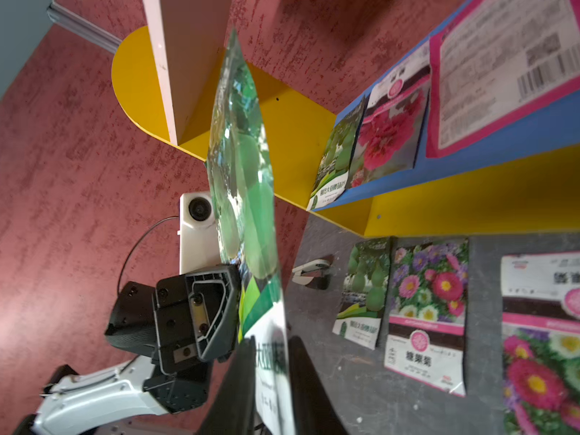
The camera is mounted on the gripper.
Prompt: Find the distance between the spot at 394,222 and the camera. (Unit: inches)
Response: Measured from the camera, the spot at 394,222 is 17.9 inches away.

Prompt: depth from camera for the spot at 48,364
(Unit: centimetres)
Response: The camera is separated from the spot at 48,364 by 57.6 centimetres.

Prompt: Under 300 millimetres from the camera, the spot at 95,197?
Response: No.

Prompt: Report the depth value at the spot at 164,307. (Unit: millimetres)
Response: From the lens, the spot at 164,307 is about 192 millimetres away.

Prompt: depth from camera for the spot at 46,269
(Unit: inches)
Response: From the lens, the spot at 46,269 is about 23.2 inches away.

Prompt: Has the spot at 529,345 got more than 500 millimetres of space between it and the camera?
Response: No.

